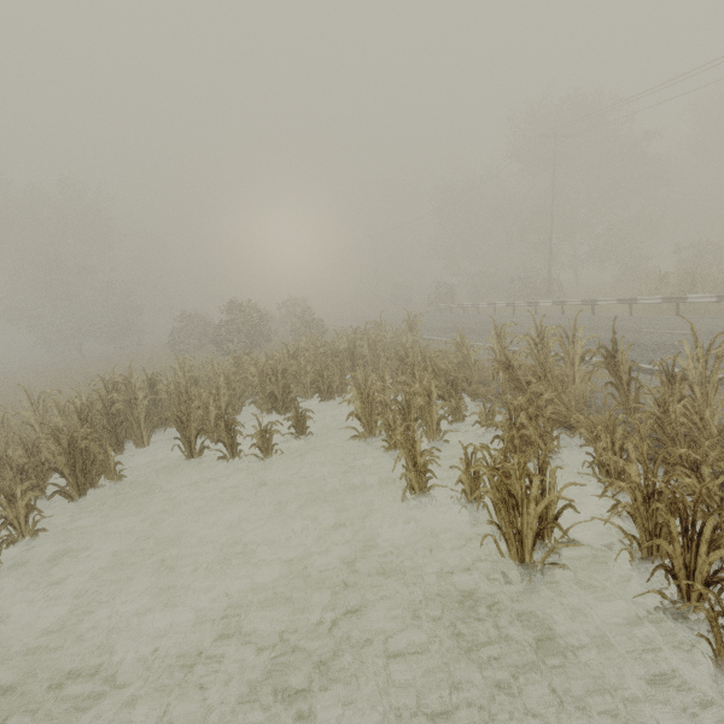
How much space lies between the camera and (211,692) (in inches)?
152

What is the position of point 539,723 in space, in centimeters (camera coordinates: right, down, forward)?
(148, 300, 312)

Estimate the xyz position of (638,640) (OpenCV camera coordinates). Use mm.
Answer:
(2704, 2716, 3660)

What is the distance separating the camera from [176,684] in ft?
13.1

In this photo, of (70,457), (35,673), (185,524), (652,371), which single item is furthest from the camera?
(652,371)

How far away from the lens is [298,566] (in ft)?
18.1

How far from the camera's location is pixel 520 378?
7763 millimetres

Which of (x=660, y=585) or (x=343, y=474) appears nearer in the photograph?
(x=660, y=585)

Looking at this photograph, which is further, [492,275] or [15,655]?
[492,275]

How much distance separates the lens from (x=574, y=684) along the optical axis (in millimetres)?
3362

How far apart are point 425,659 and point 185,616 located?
311 cm

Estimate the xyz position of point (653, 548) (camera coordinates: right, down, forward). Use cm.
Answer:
(305, 195, 393)

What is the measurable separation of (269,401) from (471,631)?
322 inches

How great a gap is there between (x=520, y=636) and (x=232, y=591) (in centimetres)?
365

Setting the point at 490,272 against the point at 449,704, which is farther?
the point at 490,272

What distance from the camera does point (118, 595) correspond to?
5455mm

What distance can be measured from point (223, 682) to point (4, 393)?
86.4 feet

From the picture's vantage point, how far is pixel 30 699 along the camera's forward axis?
410cm

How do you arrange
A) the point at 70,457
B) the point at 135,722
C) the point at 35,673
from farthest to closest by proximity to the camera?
the point at 70,457 > the point at 35,673 > the point at 135,722

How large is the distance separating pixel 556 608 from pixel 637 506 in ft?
4.75

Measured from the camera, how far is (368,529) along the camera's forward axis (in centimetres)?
613

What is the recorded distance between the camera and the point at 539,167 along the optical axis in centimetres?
3472
